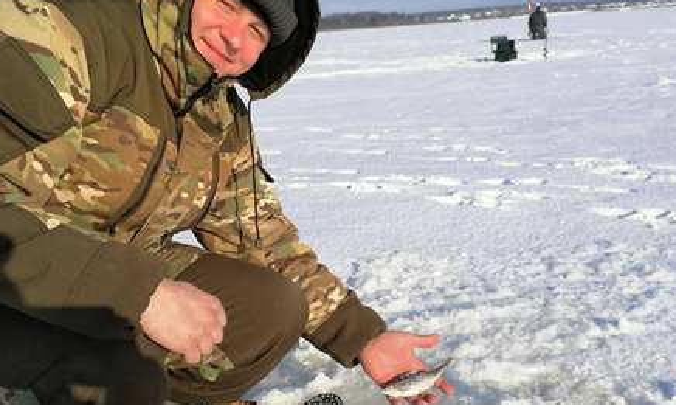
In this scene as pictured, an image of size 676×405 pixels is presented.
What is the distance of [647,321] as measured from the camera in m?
2.33

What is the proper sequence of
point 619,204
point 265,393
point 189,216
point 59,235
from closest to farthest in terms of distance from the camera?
point 59,235
point 189,216
point 265,393
point 619,204

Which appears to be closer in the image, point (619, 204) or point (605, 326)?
point (605, 326)

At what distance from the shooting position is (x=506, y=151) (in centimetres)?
541

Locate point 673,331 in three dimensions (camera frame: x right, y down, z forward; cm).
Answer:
(115, 44, 225)

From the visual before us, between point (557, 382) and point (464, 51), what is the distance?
61.7ft

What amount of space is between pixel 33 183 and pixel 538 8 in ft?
60.2

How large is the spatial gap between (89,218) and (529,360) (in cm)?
147

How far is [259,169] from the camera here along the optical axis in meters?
1.87

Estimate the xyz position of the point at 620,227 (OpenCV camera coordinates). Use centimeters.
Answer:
(144, 13, 334)

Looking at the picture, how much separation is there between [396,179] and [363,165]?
0.62 metres

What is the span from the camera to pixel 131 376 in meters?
1.25

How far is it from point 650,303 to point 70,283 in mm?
2141

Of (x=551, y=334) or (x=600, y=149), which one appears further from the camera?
(x=600, y=149)

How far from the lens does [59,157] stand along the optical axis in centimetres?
123

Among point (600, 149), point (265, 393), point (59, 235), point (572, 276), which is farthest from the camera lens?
point (600, 149)

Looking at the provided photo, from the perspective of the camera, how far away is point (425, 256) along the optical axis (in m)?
3.12

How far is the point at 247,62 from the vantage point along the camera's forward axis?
5.14 feet

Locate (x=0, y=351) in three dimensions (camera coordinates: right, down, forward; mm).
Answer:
(-631, 278, 1183)

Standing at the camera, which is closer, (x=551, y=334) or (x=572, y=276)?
(x=551, y=334)

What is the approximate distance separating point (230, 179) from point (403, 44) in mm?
26148

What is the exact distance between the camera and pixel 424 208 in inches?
155

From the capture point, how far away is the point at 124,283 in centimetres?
111
